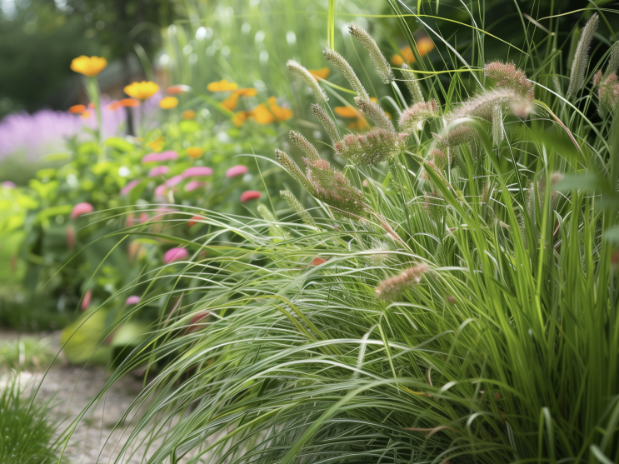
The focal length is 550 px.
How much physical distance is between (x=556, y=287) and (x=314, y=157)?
509 millimetres

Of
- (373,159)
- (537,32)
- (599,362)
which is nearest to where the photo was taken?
(599,362)

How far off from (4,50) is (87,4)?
1568 centimetres

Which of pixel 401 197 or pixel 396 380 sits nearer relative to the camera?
pixel 396 380

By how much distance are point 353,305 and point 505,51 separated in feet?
3.76

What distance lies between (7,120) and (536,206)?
579 inches

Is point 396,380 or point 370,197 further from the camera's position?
point 370,197

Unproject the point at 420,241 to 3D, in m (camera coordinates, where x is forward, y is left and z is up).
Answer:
(1.16, -0.23, -0.02)

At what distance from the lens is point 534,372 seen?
845mm

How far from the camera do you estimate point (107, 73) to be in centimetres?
1278

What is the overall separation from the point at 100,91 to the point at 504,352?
1365 centimetres

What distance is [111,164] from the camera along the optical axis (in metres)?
2.50

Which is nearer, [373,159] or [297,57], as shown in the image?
[373,159]

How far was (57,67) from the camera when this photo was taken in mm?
17414

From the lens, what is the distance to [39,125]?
10.4 metres

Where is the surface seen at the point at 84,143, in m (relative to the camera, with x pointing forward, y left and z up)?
(2.97, 1.23, 0.48)

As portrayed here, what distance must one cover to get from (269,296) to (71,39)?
18.9 m

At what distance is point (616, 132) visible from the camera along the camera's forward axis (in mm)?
720

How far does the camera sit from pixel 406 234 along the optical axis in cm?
116

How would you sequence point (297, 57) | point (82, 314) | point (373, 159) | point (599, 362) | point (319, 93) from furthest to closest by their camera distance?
point (297, 57) → point (82, 314) → point (319, 93) → point (373, 159) → point (599, 362)

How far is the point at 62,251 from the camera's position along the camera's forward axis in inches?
99.6

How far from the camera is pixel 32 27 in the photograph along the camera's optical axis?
15.4 m

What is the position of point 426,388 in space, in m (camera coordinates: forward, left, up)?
(0.88, -0.18, -0.25)
